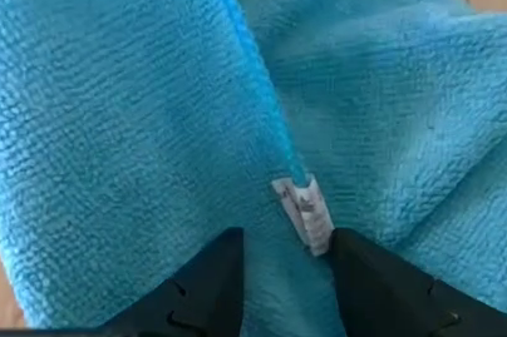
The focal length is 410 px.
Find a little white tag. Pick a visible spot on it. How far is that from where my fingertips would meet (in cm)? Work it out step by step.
Where the fingertips would meet: at (295, 248), depth ≈ 11.0 cm
Little white tag: at (303, 211), depth ≈ 10.4 cm
Ahead = object depth − fingertip depth = 10.4 − 11.0 = -0.6 cm
Right of the fingertips ≈ 0.2 cm
Down from the fingertips ≈ -1.0 cm
Straight-line distance = √(ahead² + right² + down²) = √((-0.6)² + 0.2² + (-1.0)²) = 1.2 cm
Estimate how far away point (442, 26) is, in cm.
11.4
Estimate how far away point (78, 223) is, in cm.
9.2
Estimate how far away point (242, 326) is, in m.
0.103
